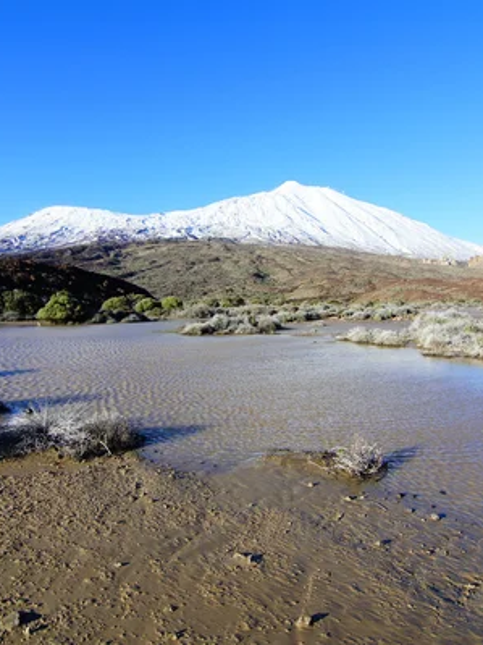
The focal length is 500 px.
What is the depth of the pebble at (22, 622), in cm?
325.0
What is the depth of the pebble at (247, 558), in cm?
405.1
